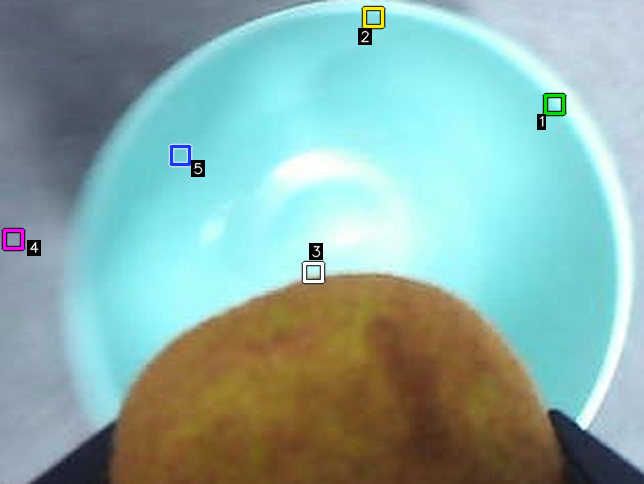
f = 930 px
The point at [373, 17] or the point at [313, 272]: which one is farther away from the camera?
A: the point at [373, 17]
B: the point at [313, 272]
B
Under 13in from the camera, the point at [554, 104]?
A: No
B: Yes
B
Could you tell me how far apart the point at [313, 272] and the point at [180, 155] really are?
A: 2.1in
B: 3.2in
A
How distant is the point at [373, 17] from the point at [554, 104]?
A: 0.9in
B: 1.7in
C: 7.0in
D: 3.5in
B
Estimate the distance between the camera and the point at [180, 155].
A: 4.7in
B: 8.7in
B
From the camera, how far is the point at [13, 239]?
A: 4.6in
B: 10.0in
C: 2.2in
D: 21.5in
B
